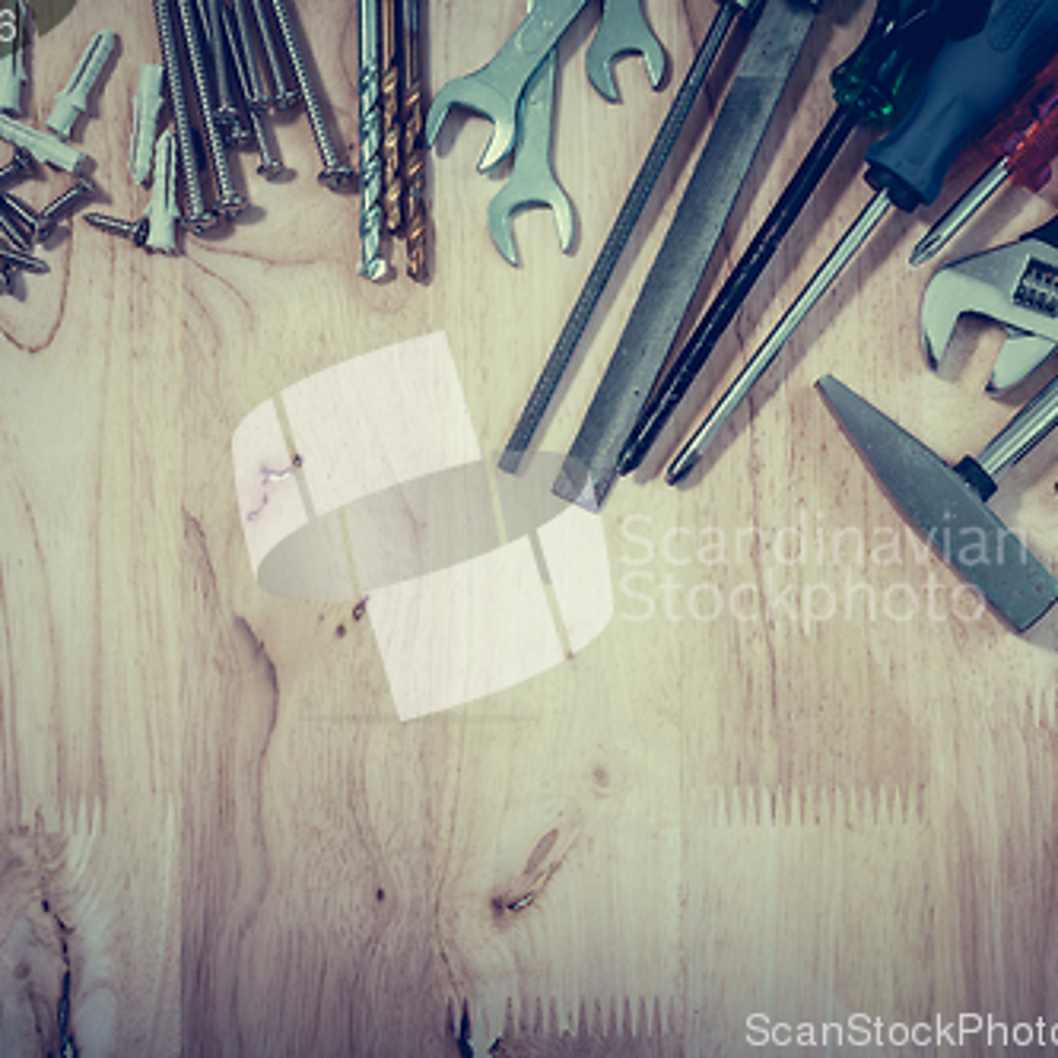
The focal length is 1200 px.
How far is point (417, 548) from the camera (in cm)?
39.0
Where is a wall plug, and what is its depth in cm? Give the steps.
Location: (163, 198)
Edges: (160, 252), (169, 128)
Size in pixels = √((169 − 160)² + (252 − 128)²) = 124 px
Physical size ≈ 4.0 cm
Distance = focal length × physical size ÷ size in pixels = 1200 × 4.0 ÷ 124 = 38.7 cm
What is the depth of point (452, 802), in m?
0.388
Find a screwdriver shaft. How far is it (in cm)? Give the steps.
Location: (738, 287)
Edges: (621, 471), (849, 109)
Size in pixels = √((849 − 621)² + (471 − 109)²) = 428 px
Physical size ≈ 13.3 cm
Distance = focal length × physical size ÷ size in pixels = 1200 × 13.3 ÷ 428 = 37.3 cm
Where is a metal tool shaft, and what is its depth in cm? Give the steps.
Location: (779, 335)
Edges: (671, 484), (888, 195)
Size in pixels = √((888 − 671)² + (484 − 195)²) = 361 px
Physical size ≈ 11.1 cm
Distance = focal length × physical size ÷ size in pixels = 1200 × 11.1 ÷ 361 = 36.9 cm
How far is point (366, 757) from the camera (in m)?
0.389
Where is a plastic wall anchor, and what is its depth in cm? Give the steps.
Location: (144, 122)
Edges: (138, 182), (154, 65)
Size in pixels = √((154 − 138)² + (182 − 65)²) = 118 px
Physical size ≈ 3.8 cm
Distance = focal length × physical size ÷ size in pixels = 1200 × 3.8 ÷ 118 = 38.6 cm
